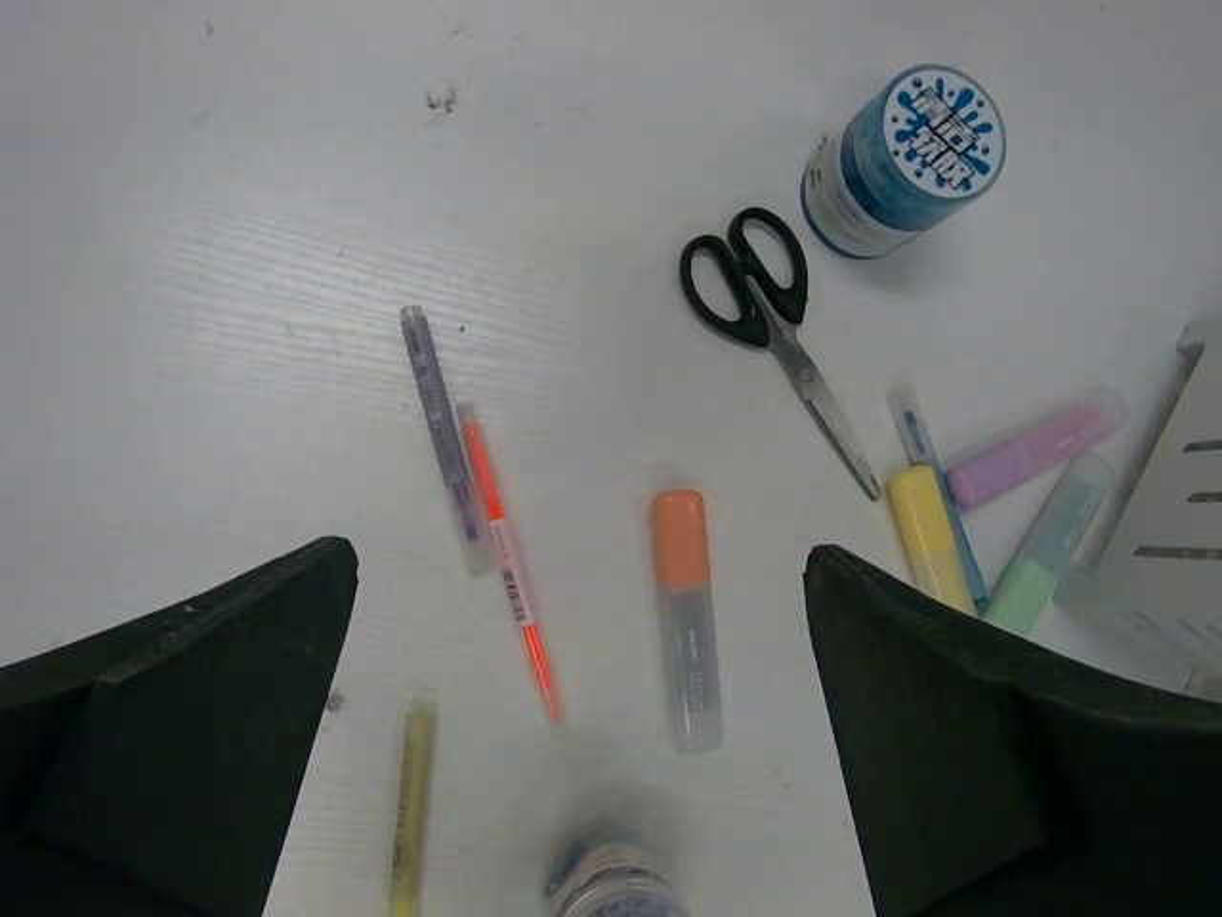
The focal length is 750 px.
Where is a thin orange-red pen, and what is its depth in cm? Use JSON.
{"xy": [478, 453], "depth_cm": 33.4}
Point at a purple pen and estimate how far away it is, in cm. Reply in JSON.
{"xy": [1083, 421], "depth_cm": 39.0}
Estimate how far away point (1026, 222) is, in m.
0.408
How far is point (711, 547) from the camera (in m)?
0.356
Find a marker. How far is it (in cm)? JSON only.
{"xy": [417, 339], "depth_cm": 32.8}
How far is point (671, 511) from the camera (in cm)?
33.6
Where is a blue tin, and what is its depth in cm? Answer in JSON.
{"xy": [919, 153], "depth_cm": 31.7}
